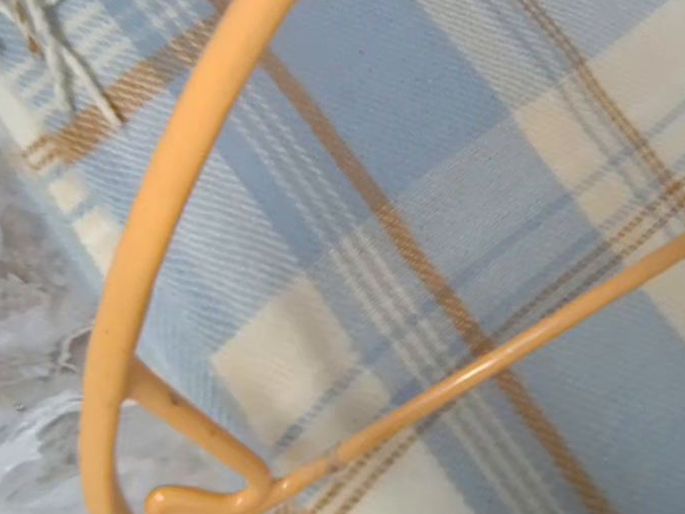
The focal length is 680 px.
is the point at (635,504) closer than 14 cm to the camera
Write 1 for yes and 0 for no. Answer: 0
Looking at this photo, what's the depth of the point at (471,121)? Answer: 24.4 cm
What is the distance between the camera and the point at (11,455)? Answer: 23.0 cm
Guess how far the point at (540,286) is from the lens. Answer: 23.2 cm
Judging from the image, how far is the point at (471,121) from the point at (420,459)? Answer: 11.1 cm
